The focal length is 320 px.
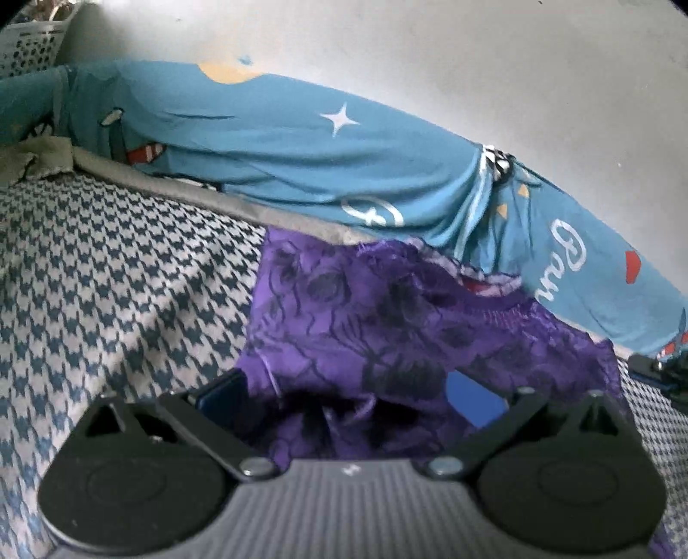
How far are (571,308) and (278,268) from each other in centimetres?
43.1

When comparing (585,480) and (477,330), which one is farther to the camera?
(477,330)

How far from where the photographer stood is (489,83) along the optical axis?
0.36 m

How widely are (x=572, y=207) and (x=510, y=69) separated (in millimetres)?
228

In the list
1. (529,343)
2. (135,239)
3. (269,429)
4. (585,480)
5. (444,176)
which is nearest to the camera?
(585,480)

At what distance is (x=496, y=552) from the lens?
1.34 inches

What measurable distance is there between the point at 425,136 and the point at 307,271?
24.5cm

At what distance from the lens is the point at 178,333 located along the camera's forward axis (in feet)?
0.67

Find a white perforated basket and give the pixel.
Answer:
(30, 43)

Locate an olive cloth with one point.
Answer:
(39,159)

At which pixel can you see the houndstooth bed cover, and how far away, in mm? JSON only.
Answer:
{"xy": [108, 280], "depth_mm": 213}

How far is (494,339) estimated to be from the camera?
28.4 cm

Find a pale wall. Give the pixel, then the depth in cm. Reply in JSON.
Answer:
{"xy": [473, 52], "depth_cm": 34.2}

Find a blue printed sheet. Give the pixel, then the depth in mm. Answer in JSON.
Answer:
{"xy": [301, 151], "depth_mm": 354}

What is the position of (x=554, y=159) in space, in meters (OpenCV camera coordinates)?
(0.328, -0.220, 0.408)

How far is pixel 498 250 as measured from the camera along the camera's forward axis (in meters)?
0.39

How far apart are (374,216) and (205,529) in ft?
1.20

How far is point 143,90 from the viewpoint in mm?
318

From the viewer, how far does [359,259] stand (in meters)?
0.30

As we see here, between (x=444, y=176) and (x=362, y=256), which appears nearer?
(x=362, y=256)

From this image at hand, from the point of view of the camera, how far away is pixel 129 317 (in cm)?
19.4

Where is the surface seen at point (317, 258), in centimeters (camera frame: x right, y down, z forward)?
(-2.8, -3.0, 26.2)
